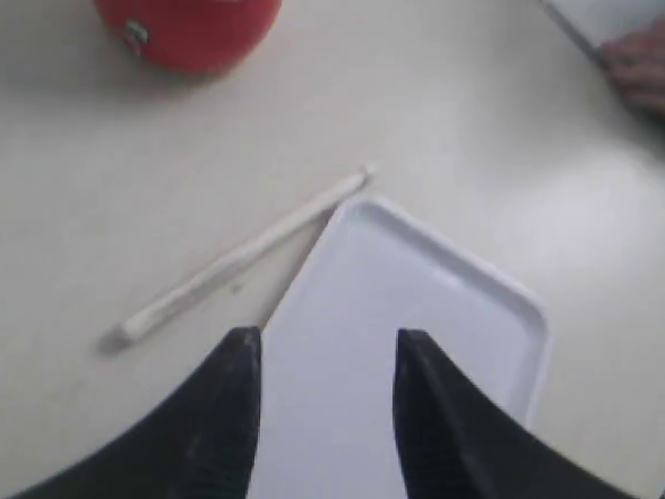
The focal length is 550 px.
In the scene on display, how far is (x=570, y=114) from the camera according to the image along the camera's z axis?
556 millimetres

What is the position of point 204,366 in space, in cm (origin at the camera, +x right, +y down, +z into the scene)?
(-2.2, 2.0, 9.8)

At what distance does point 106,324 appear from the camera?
33.5 centimetres

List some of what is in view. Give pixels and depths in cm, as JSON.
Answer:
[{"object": "tray", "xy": [467, 302], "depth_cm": 42.6}, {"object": "drum", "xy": [187, 17], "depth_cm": 34.8}]

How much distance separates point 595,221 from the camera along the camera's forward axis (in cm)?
51.0

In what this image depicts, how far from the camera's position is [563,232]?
491mm

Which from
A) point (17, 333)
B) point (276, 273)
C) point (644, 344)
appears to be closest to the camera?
point (17, 333)

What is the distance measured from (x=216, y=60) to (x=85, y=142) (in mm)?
106

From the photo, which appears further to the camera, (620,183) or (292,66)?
(620,183)

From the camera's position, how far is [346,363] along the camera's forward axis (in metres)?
0.377

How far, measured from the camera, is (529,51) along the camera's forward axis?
0.573m

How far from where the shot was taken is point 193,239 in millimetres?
372

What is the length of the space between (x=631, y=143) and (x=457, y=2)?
229mm

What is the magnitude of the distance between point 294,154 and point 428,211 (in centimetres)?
11.7

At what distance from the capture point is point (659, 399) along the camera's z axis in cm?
45.8

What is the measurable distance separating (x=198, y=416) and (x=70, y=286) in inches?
11.36

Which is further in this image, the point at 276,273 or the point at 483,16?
the point at 483,16

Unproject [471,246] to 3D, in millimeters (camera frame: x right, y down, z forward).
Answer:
(112, -3, 451)
